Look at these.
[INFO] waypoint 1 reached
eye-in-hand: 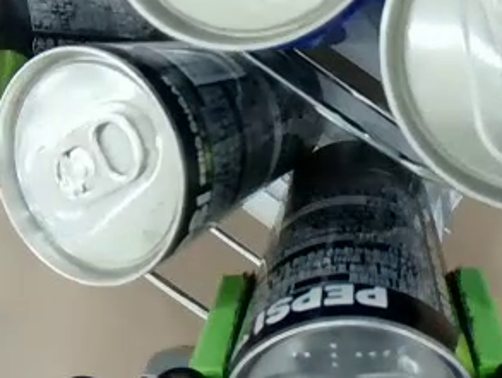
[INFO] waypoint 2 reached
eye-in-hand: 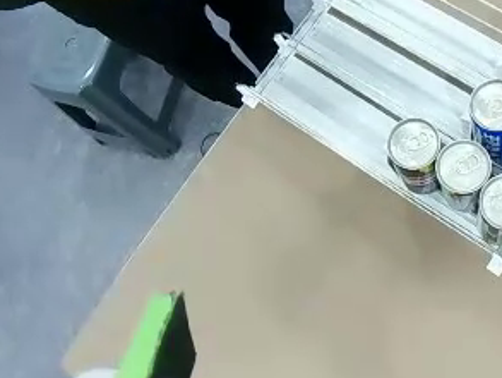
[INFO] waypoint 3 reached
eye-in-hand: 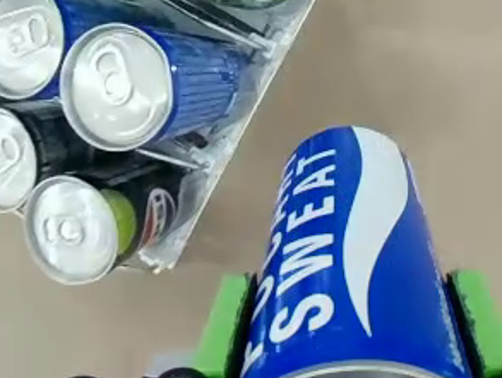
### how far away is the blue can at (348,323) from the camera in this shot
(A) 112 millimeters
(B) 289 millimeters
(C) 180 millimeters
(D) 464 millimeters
A

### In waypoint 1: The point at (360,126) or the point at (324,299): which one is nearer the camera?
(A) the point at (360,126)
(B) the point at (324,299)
B

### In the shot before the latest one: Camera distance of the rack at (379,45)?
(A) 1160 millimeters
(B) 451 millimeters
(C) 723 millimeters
C

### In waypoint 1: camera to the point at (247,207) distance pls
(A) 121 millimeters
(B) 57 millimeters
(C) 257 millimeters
C

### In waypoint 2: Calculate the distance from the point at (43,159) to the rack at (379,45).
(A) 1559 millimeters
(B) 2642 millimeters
A

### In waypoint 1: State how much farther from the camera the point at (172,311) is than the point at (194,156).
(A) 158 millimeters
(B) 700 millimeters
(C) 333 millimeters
A

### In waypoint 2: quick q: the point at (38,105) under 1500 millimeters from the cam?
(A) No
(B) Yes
A

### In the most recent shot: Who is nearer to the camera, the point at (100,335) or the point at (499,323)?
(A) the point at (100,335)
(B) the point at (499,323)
B

